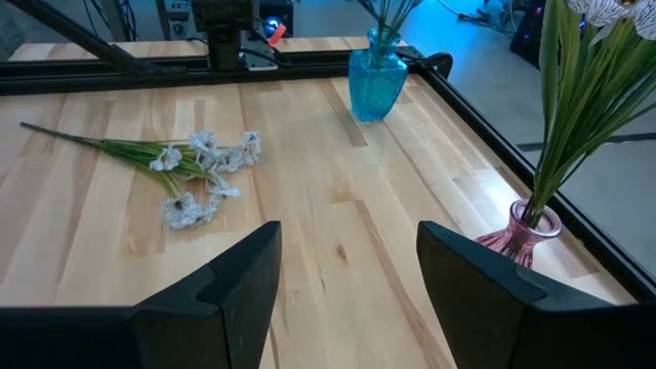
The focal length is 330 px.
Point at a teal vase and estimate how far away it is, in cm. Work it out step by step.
Location: (376, 68)
Opposite edges: (377, 28), (377, 120)
Apparent size = 120 - 28 = 92 px
Physical size ≈ 13.0 cm
Depth = focal length · physical size / apparent size = 330 · 13.0 / 92 = 46.6 cm
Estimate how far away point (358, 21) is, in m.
3.21
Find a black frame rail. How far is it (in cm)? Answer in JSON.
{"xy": [119, 72], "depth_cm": 53.1}
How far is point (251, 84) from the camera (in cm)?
57.5
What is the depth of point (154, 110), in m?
0.49
